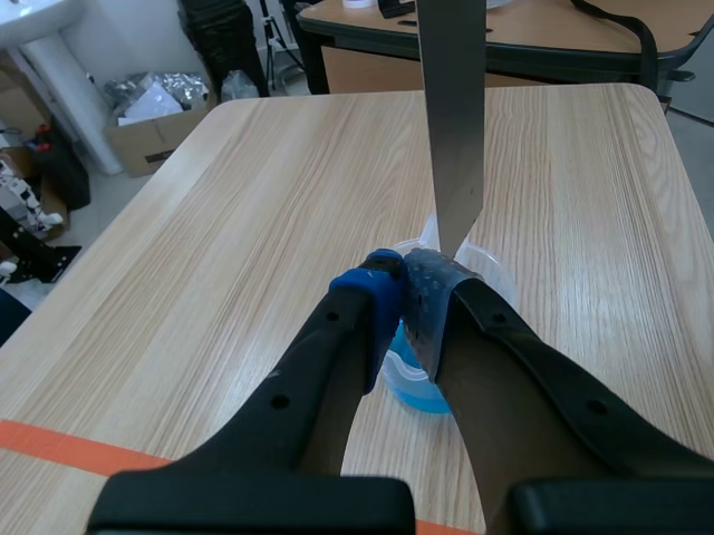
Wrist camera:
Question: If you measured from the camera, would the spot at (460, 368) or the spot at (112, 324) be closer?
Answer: I'd say the spot at (460, 368).

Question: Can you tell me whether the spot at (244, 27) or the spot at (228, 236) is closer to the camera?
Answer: the spot at (228, 236)

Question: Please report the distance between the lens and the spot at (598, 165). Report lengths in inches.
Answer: The spot at (598, 165) sits about 17.4 inches away.

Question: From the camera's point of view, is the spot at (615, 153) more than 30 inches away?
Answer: no

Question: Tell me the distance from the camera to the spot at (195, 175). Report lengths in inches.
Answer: Somewhere near 22.0 inches.

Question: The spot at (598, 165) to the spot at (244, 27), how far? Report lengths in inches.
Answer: Around 85.1 inches, point to point.

